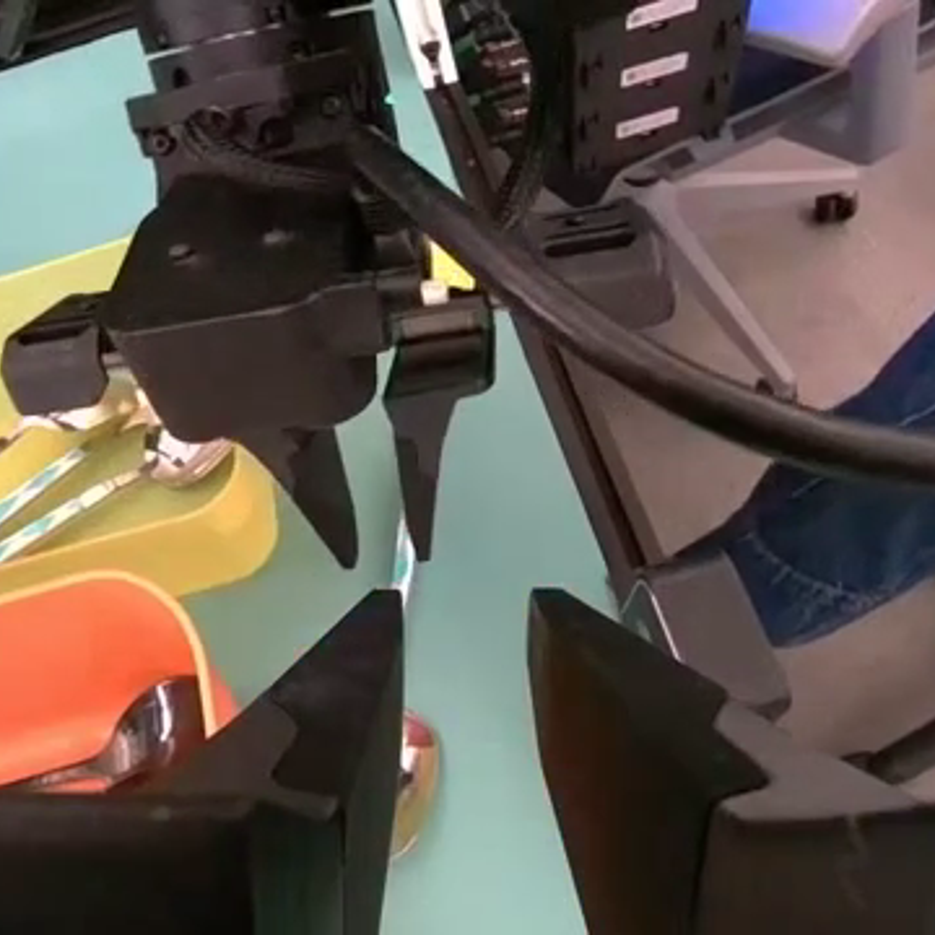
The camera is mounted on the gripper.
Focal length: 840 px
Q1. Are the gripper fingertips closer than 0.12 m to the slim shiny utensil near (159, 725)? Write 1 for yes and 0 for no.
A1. 0

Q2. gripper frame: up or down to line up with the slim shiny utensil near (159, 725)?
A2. down

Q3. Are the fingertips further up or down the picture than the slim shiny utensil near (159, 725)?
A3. up

